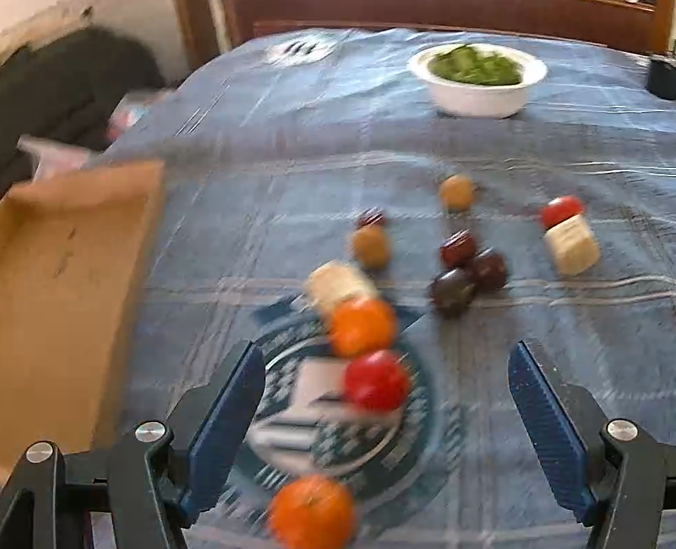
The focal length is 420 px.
Point x=257, y=34 is it farther from camera than point x=654, y=73? Format: JSON
=> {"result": true}
Camera distance of point x=318, y=528 (mm)? Format: JSON
=> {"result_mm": 150}
How far into the scene is point x=530, y=53, counting from the camera (mm)? Format: JSON
=> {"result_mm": 536}
Checking: how far is point x=311, y=212 from my camera right now (mm)? Format: JSON
=> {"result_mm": 337}
Checking: how far is point x=258, y=161 from my camera right now (mm)? Format: JSON
=> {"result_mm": 405}
